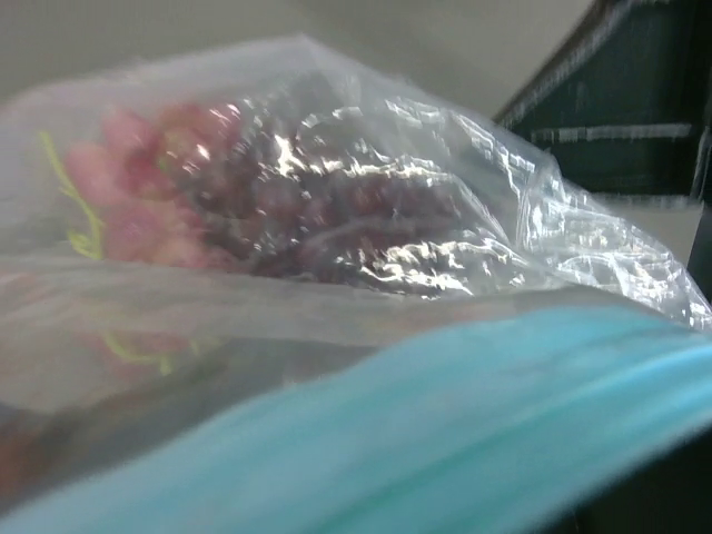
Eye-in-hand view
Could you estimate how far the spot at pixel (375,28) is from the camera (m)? 0.303 metres.
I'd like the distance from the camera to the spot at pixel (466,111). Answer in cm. 29.4 centimetres.
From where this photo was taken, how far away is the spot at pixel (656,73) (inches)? 5.1 inches.
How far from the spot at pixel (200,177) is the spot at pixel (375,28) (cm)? 17.2 centimetres.
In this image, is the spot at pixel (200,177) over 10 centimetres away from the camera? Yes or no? Yes.
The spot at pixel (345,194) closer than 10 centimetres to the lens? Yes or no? No.
